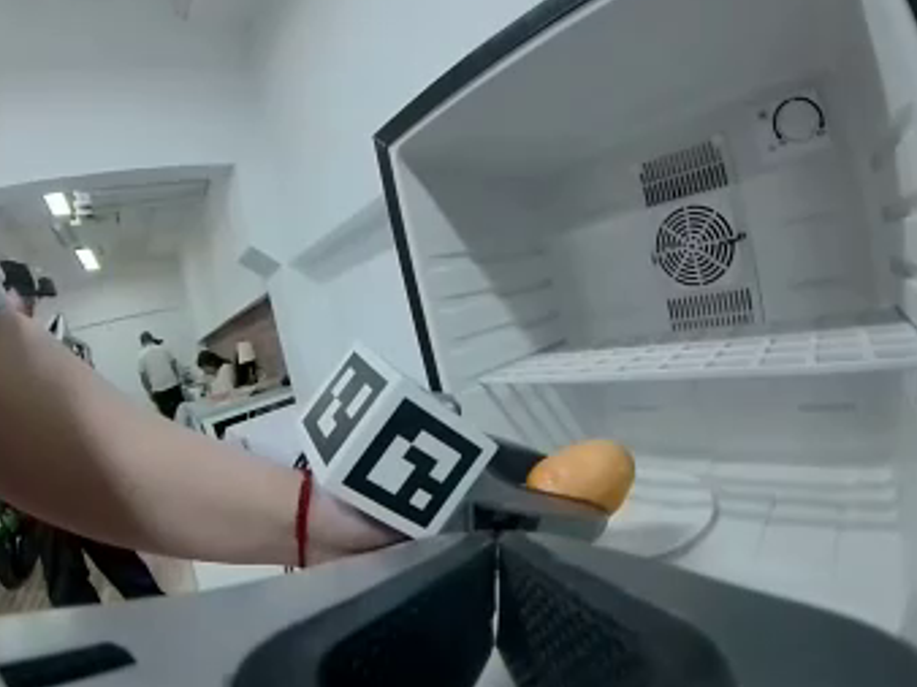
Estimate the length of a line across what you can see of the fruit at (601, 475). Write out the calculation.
True size ~ 6.8 cm
Edges: (545, 457), (632, 485)
Apparent size = sqrt((632 - 545)**2 + (485 - 457)**2) = 91 px
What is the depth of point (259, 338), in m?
3.143
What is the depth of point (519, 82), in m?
0.272
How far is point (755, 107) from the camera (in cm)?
31.1
